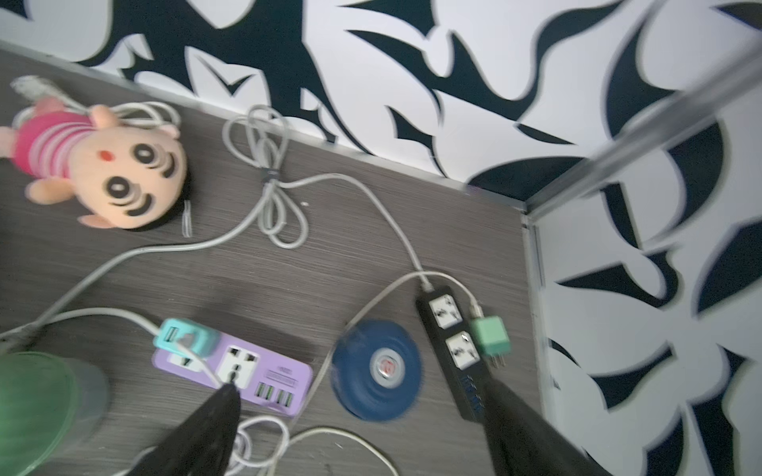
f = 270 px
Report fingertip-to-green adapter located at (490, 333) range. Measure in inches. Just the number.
13

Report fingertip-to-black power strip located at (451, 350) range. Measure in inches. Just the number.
11

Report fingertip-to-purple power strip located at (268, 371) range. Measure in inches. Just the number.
9

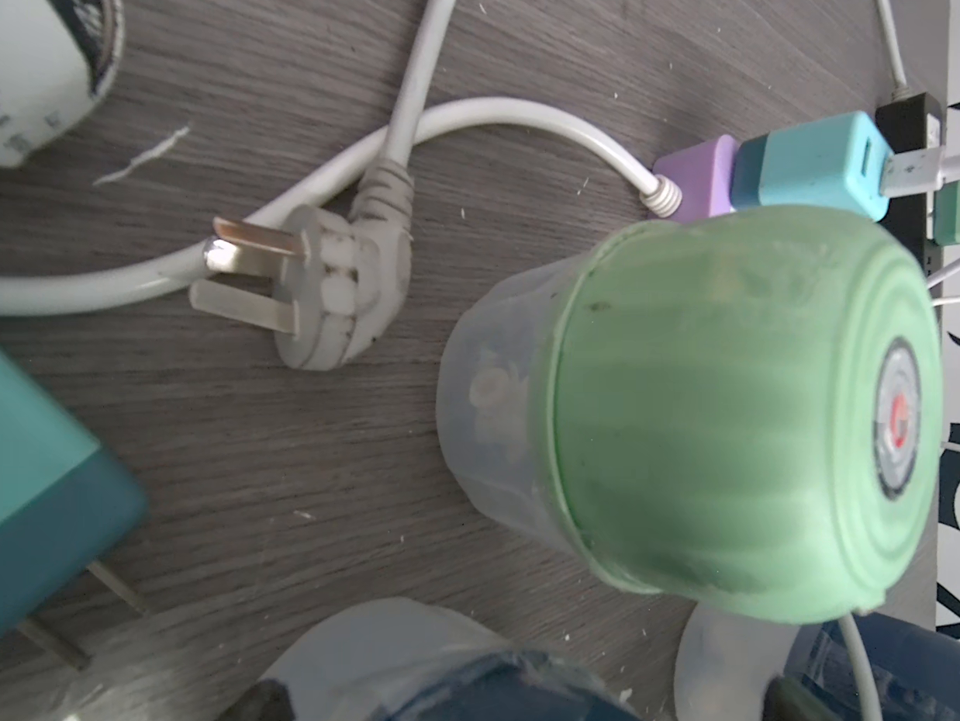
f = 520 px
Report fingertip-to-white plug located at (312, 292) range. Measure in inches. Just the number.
3

